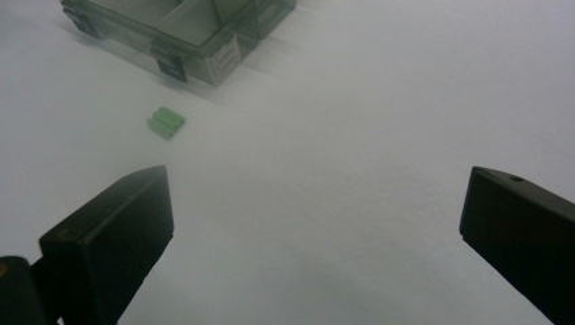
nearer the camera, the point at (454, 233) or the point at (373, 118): The point at (454, 233).
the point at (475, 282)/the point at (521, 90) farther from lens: The point at (521, 90).
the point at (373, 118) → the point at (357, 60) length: 62mm.
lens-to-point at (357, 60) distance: 248mm.
